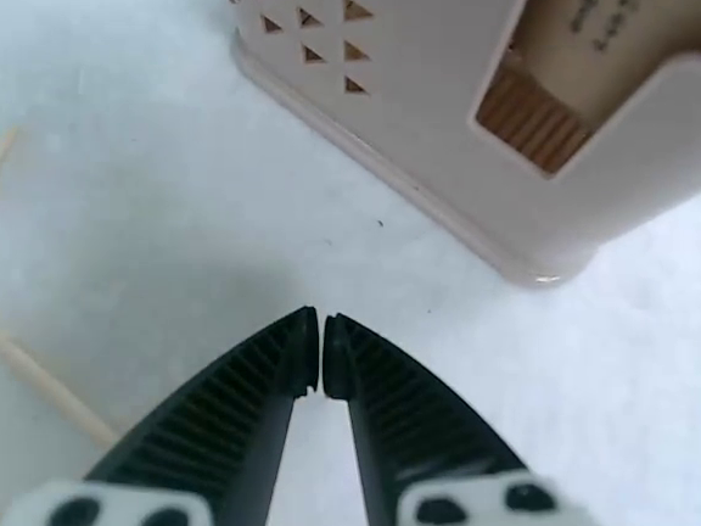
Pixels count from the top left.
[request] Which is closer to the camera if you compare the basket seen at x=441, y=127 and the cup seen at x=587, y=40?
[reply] the cup
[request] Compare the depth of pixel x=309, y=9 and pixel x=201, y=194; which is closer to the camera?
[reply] pixel x=309, y=9
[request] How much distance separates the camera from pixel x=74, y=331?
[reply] 17.1 cm
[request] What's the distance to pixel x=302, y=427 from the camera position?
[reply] 16.5 cm
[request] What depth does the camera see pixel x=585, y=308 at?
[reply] 17.5 cm
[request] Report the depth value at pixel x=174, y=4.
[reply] 20.5 cm
